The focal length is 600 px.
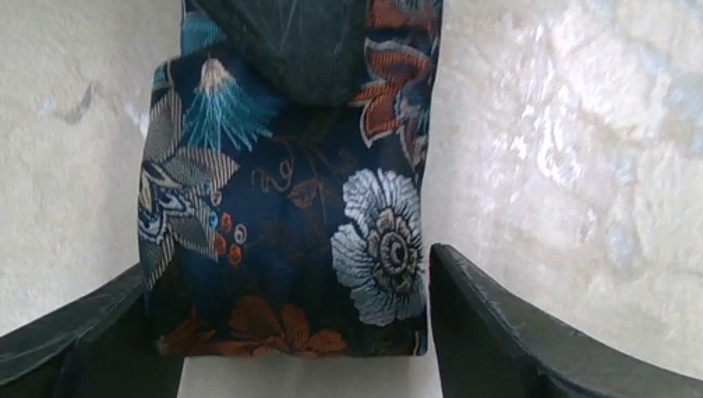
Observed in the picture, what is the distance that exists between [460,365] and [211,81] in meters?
0.068

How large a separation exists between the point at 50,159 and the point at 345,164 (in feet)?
0.292

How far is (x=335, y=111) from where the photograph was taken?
109 millimetres

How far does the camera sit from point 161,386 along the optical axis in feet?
0.390

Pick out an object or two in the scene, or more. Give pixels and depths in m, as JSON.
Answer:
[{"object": "roll", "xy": [286, 225], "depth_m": 0.109}]

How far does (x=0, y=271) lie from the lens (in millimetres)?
154

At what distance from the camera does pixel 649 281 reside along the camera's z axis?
172mm

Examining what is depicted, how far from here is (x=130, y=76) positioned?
15.5 centimetres

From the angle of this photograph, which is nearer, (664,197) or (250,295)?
(250,295)

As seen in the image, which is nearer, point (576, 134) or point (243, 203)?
point (243, 203)

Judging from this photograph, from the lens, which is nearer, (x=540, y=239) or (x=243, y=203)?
(x=243, y=203)

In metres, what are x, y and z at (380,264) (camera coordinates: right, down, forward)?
(0.005, 0.012, 0.110)

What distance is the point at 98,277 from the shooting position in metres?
0.157

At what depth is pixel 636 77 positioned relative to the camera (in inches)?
6.66

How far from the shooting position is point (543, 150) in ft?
0.549

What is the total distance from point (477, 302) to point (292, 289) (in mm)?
33

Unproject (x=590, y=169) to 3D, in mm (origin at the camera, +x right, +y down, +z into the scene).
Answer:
(67, -8, 169)

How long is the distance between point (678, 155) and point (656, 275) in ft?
0.113
